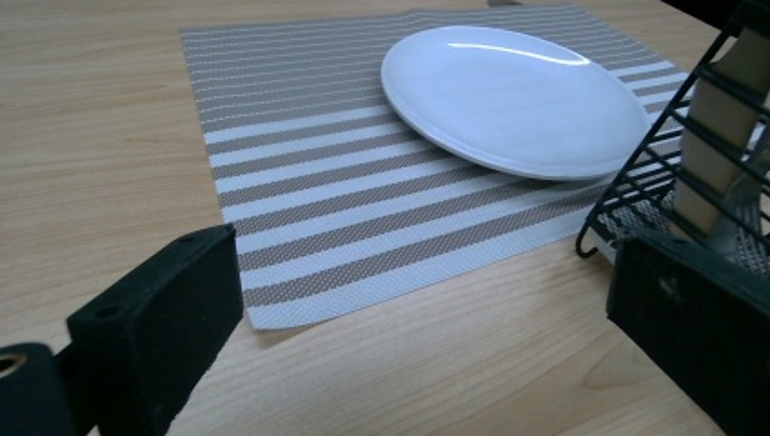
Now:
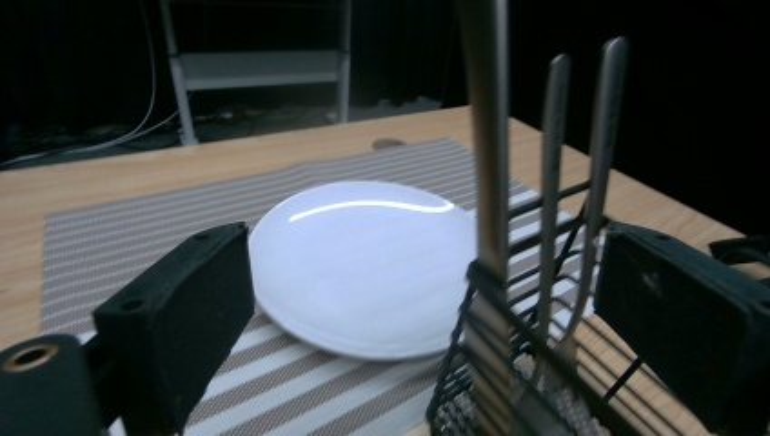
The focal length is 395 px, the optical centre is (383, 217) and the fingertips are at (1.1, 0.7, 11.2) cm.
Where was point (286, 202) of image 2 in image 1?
[412, 37]
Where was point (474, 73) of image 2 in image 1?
out of view
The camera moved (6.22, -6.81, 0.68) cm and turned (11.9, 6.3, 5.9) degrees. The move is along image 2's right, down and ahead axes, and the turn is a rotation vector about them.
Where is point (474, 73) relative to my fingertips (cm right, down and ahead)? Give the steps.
Same point in image 1: out of view, so can't triangulate
Depth by eye ≈ 11.6 cm
Right of the camera = (x − centre x) × depth / focal length = (474 − 383) × 11.6 / 395 = 2.7 cm
Down from the camera = (y − centre y) × depth / focal length = (73 − 217) × 11.6 / 395 = -4.2 cm
Offset = (right, down, depth) − fingertips = (2.7, -4.2, 11.6) − (1.1, 0.7, 11.2) = (1.6, -4.9, 0.4) cm
Is that point where the fingertips would close? no
